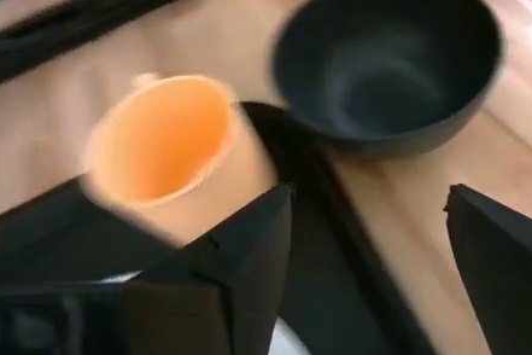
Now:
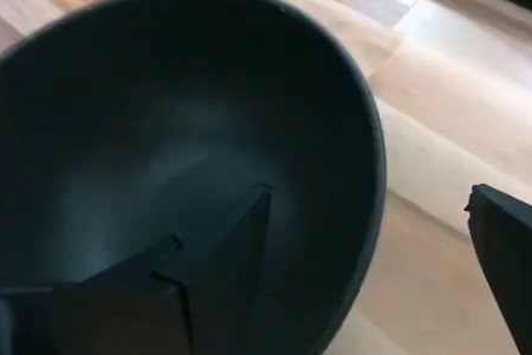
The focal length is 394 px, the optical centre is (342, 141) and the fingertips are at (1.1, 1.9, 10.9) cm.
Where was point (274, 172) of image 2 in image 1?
[431, 79]
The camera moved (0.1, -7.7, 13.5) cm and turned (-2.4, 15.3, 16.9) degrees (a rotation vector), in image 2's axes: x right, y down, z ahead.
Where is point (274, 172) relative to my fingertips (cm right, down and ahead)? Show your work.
In image 1: (431, 79)
Lens distortion: small
Without the rotation = (431, 79) rotated by (2.4, -15.3, -16.9) degrees = (302, 56)
Parallax in y = 56 - 172 = -116 px
Pixels from centre = 56 - 141 = -85 px
Depth = (focal length * move down - pixels from centre * move ahead) / parallax = (394 * (-7.7) - (-85) * 13.5) / (-116) = (-3033.8 - (-1147.5)) / (-116) = -1886.3 / (-116) = 16.3 cm
Right of the camera = (x - centre x) * depth / focal length = (274 - 342) * 16.3 / 394 = -2.8 cm
Down from the camera = (y - centre y) * depth / focal length = (172 - 141) * 16.3 / 394 = 1.3 cm
Offset = (right, down, depth) - fingertips = (-2.8, 1.3, 16.3) - (1.1, 1.9, 10.9) = (-3.9, -0.6, 5.4) cm
Between the fingers? no
